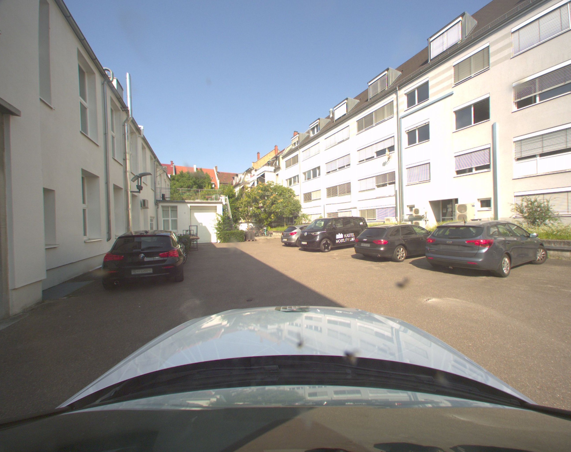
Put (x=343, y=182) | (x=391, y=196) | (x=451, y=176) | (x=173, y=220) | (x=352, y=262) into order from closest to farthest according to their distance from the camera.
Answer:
1. (x=352, y=262)
2. (x=451, y=176)
3. (x=391, y=196)
4. (x=173, y=220)
5. (x=343, y=182)

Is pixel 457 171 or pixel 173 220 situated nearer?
pixel 457 171

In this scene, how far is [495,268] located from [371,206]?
15.9 m

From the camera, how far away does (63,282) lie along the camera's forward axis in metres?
6.01

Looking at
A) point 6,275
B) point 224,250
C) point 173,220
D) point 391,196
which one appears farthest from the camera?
point 173,220

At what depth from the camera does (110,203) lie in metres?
9.21

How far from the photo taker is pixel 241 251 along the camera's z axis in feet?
41.0

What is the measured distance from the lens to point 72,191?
646cm

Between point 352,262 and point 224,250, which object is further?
point 224,250

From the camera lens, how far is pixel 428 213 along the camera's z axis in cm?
1631

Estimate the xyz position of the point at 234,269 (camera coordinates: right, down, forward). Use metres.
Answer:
(-1.93, 1.55, 7.53)

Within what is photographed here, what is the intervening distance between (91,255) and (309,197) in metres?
25.1

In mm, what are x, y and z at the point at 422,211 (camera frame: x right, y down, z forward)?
(10101, -975, 16243)

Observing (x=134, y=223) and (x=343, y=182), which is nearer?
(x=134, y=223)

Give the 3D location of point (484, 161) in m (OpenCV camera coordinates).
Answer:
(12.23, -3.94, 13.44)

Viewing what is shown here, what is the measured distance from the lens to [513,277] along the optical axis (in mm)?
5491

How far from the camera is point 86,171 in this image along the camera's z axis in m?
7.40

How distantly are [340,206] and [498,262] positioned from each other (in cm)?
1951

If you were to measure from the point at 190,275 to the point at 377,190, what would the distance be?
60.8 feet

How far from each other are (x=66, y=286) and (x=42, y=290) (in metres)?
1.72

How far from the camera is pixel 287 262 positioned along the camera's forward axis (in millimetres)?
8687

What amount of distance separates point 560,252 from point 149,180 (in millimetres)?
23123

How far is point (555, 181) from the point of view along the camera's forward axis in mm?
10928
